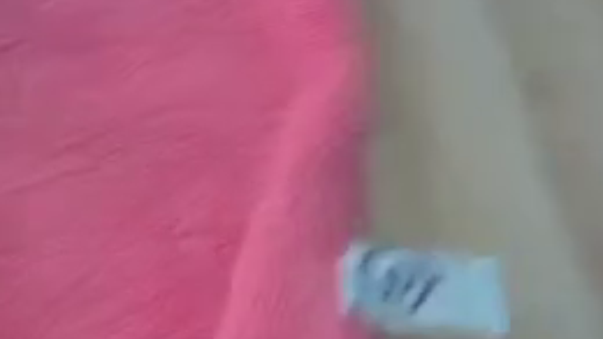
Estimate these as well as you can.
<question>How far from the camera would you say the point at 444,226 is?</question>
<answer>22.9 centimeters</answer>
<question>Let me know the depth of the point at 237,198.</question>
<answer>20.9 centimeters</answer>
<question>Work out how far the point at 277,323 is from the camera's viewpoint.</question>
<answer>18.8 centimeters</answer>
